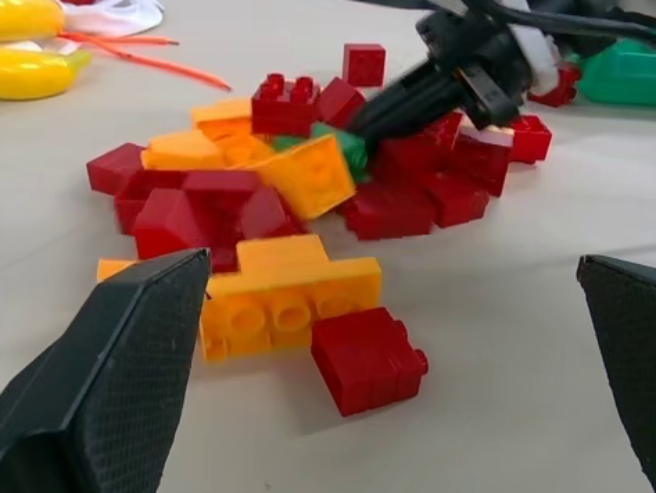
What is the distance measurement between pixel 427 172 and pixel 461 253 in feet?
0.19

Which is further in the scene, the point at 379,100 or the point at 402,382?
the point at 379,100

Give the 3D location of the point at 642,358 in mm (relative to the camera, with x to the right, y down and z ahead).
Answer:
(48, 17, 79)

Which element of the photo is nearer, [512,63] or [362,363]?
[362,363]

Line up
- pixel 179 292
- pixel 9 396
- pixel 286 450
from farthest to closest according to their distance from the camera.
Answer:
pixel 286 450
pixel 179 292
pixel 9 396

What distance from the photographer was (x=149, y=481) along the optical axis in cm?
7.4

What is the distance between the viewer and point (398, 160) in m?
0.30

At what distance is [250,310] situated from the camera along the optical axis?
0.20m

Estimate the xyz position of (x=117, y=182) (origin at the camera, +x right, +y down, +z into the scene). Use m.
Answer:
(-0.112, -0.034, 0.295)

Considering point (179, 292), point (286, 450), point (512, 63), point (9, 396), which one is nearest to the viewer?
point (9, 396)

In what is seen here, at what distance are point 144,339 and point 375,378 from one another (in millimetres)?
123

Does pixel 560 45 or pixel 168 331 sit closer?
pixel 168 331

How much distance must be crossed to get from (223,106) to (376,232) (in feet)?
0.36

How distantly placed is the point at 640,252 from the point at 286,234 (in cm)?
19.2

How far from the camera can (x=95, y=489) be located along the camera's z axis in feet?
0.20

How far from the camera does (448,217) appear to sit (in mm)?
291

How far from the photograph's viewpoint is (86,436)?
0.06 meters

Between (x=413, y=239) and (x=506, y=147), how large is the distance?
79mm

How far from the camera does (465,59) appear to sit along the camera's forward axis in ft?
0.89

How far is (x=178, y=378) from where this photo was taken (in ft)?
0.28

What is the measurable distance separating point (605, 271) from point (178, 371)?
73mm

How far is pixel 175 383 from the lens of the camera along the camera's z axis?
3.30 inches

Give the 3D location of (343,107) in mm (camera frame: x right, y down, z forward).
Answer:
(9, -78, 306)
